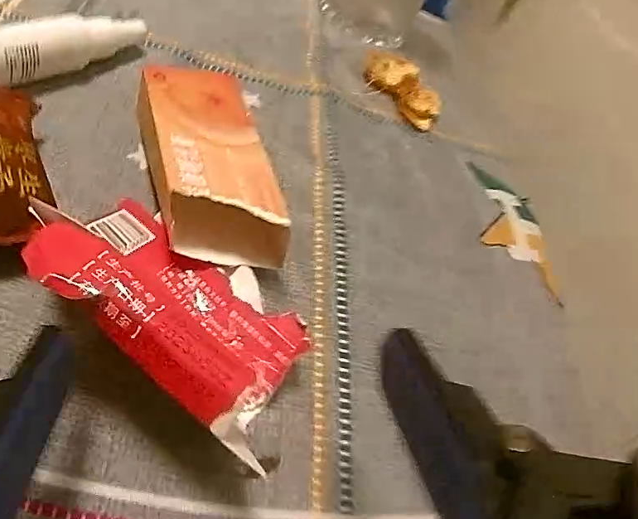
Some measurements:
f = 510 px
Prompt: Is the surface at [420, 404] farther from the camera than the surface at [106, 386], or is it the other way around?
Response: the surface at [106, 386]

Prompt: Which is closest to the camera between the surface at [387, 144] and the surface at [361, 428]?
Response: the surface at [361, 428]

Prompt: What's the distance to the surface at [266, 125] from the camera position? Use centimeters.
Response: 26.1cm

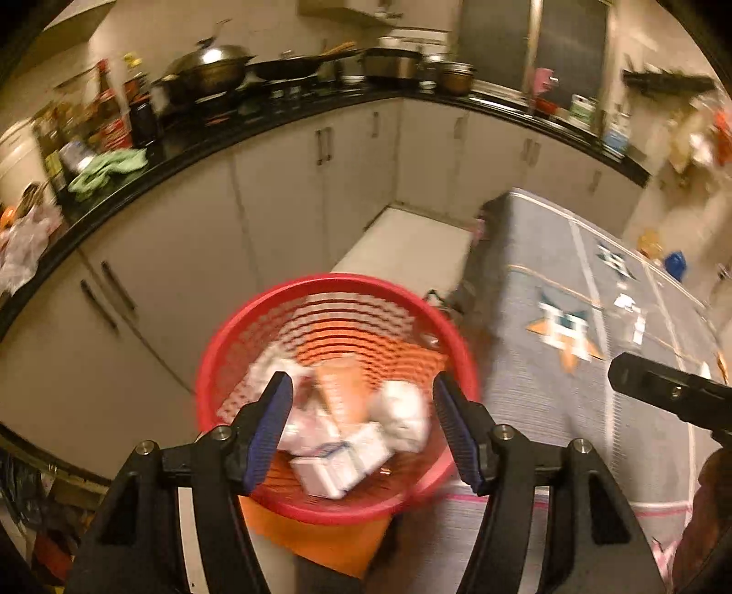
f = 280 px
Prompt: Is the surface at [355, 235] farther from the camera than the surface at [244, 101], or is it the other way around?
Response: the surface at [355, 235]

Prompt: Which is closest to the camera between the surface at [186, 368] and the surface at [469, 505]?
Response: the surface at [469, 505]

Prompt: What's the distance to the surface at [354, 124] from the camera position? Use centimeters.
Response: 95.7cm

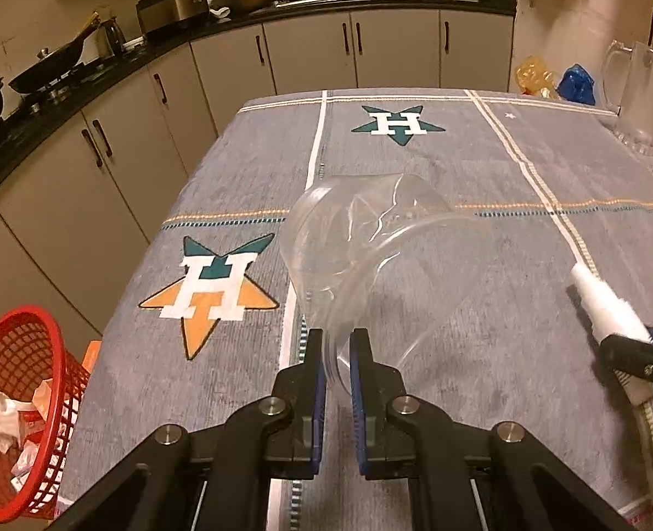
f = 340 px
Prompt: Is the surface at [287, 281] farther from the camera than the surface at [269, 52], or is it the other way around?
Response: the surface at [269, 52]

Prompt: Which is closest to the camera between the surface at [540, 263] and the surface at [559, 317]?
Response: the surface at [559, 317]

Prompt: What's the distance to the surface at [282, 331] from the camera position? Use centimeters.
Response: 19.5cm

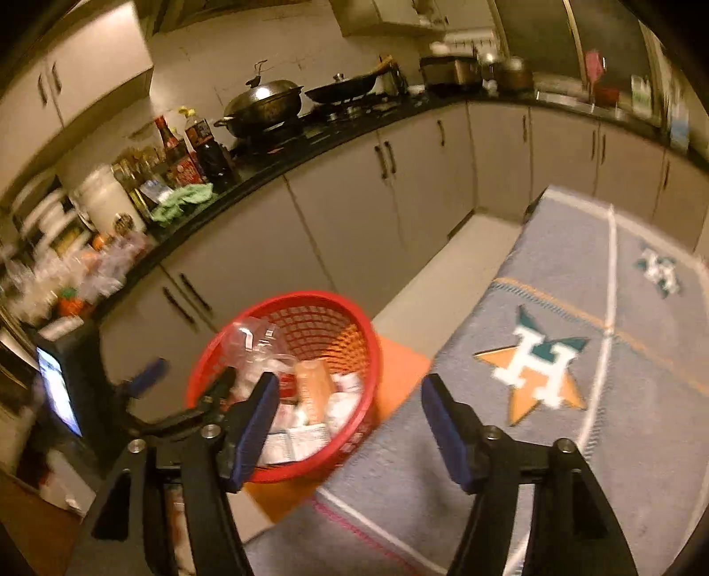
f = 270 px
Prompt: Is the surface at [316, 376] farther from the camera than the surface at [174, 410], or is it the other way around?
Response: the surface at [174, 410]

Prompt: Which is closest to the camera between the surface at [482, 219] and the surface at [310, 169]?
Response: the surface at [310, 169]

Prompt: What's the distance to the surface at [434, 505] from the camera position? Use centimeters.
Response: 13.2cm

